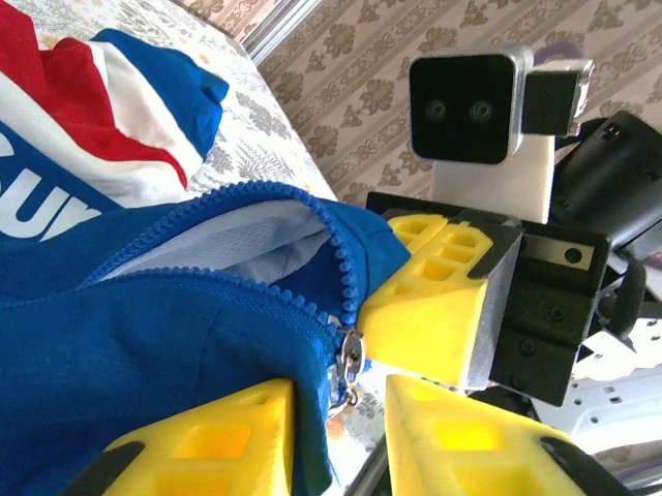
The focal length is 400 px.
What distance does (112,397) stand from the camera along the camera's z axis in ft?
0.310

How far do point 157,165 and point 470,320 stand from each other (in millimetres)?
261

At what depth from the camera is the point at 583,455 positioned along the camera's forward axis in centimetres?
6.0

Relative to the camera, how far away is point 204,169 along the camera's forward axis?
0.448 m

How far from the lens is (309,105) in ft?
2.678

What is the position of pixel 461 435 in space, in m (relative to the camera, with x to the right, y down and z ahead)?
(0.023, 0.034, 0.073)

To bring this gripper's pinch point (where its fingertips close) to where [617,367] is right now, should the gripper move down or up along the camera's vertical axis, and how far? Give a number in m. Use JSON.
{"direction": "down", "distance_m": 0.045}

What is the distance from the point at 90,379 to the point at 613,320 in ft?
0.867

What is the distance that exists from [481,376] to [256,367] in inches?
3.35

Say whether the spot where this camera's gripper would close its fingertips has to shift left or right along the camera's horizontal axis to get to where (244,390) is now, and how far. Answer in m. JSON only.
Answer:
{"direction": "left", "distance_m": 0.021}

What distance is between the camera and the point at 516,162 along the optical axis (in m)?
0.166

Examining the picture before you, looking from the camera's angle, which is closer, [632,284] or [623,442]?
[632,284]

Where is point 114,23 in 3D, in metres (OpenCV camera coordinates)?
(-0.259, -0.265, 0.468)

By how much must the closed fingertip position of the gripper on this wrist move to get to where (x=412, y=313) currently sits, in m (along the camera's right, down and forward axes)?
(0.020, -0.016, 0.018)

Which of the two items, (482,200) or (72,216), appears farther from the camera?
(72,216)

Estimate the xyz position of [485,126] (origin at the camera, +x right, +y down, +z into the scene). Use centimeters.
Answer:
(5.8, -4.7, 15.3)

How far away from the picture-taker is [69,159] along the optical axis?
24.5 centimetres

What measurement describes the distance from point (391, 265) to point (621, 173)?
6.11 inches

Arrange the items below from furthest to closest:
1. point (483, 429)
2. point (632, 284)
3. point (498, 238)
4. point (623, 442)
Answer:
1. point (623, 442)
2. point (632, 284)
3. point (498, 238)
4. point (483, 429)

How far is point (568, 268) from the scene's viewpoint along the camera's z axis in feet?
0.510

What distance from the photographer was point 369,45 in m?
0.752

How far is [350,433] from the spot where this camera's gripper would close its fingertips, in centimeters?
33.3

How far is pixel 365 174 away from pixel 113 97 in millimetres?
496

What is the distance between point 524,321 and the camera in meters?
0.160

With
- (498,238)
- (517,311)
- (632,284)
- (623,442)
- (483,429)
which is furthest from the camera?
(623,442)

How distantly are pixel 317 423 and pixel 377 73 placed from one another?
2.503 feet

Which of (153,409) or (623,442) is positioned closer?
(153,409)
